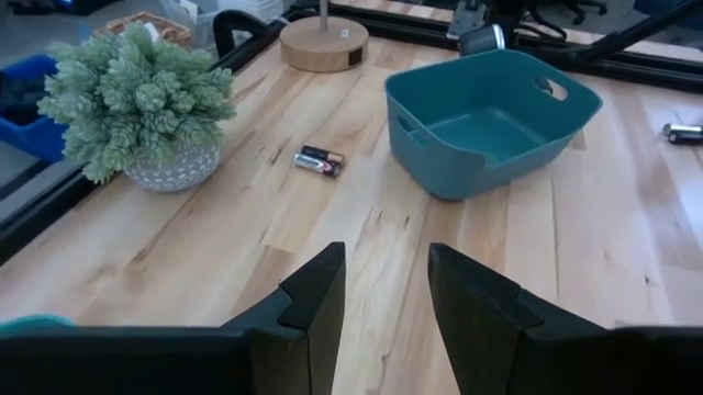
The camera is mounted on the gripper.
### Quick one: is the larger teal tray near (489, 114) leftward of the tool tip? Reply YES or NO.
NO

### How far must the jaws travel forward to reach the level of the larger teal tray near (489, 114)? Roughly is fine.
0.38m forward.

